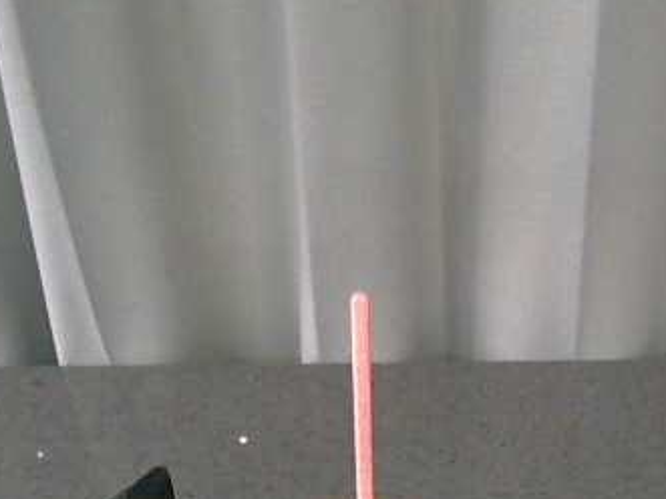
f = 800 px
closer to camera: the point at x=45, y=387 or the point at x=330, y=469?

The point at x=330, y=469 is closer to the camera.

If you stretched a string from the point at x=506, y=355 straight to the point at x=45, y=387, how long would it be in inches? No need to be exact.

roughly 15in

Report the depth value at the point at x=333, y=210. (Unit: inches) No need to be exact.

Roughly 23in from the viewpoint.

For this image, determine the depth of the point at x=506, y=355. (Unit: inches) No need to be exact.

It's 26in away.

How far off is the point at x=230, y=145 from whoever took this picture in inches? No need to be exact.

25in, roughly.

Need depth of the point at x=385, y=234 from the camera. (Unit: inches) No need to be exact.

Roughly 24in.

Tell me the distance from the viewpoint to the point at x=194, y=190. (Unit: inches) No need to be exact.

The depth is 25in.

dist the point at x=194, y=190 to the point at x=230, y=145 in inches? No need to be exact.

It comes to 2in.

